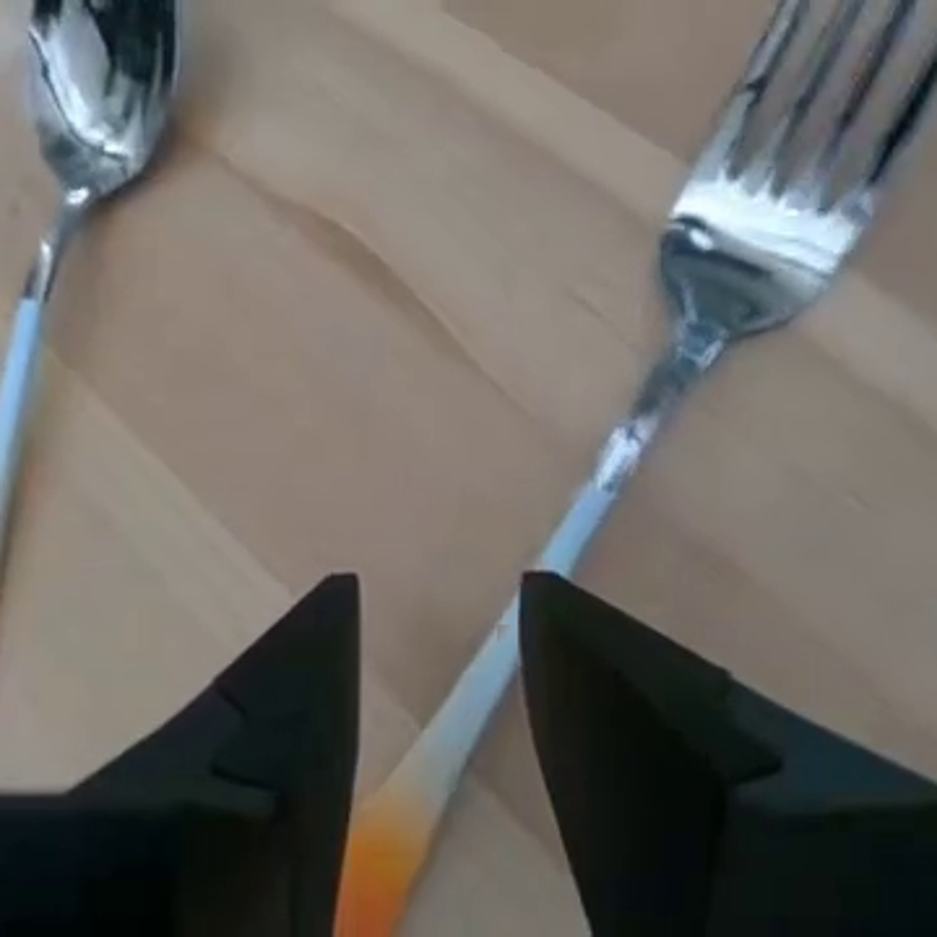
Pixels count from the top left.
wrist image vertical delta from the tool axis to the spoon at (37, 313) (cm; use signs: + is down) = -3.0
wrist image vertical delta from the tool axis to the fork at (737, 290) (cm; count down as positive) = -3.9
the spoon at (37, 313) lateral side vs the fingertips = left
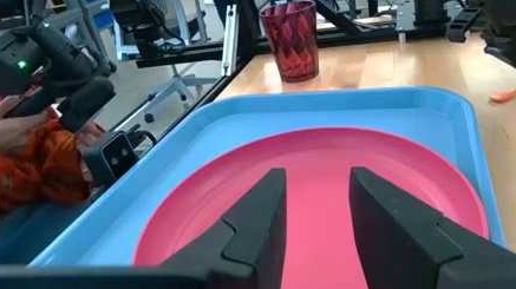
the orange handle at (513, 93) lateral side vs the fingertips = right
